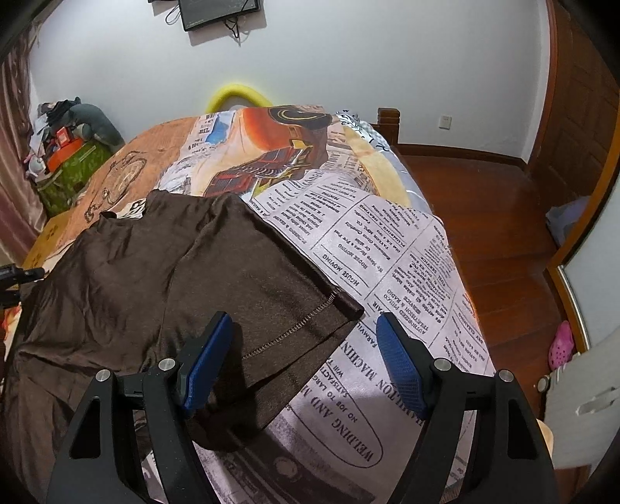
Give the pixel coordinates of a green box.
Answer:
[74,167]

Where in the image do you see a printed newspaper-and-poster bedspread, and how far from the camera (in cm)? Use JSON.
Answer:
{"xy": [388, 252], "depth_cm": 14.0}

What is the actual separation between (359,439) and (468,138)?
6.220 feet

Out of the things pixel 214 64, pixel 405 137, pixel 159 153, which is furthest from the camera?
pixel 405 137

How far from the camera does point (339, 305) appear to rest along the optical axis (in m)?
0.120

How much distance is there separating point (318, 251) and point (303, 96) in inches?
52.33

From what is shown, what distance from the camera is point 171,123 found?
587 mm

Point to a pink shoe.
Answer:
[560, 345]

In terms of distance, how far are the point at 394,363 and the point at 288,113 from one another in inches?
21.92

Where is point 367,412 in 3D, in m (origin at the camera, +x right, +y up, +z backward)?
(0.030, -0.072, -0.092)

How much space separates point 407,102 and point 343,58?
0.468 meters

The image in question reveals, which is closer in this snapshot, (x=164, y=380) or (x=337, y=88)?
(x=164, y=380)

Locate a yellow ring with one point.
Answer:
(236, 91)

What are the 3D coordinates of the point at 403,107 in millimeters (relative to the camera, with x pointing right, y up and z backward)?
(617, 917, -1146)

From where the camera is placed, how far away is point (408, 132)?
127.7 centimetres

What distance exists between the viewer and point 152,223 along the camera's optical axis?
0.188m

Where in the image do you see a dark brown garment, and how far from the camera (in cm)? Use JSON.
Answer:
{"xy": [155, 271], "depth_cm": 14.9}

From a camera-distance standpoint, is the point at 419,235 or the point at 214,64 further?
the point at 214,64

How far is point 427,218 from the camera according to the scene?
0.539 ft

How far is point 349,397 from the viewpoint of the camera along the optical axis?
98 mm

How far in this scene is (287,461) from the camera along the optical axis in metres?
0.088

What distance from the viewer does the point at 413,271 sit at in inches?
5.20
